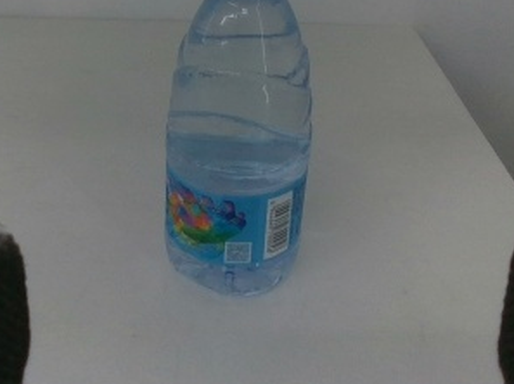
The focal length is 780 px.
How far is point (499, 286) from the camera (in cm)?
38.3
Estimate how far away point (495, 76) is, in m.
0.678
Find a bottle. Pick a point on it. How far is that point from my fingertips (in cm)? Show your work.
Where the fingertips would meet: pixel (262, 299), depth ≈ 11.9 cm
Bottle: pixel (237, 116), depth ≈ 32.5 cm
Forward = object depth − fingertip depth = 32.5 − 11.9 = 20.6 cm
Right of the fingertips ≈ 0.3 cm
Down from the fingertips ≈ -2.0 cm
Distance = √(forward² + right² + down²) = √(20.6² + 0.3² + (-2.0)²) = 20.7 cm
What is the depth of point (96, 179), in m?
0.447
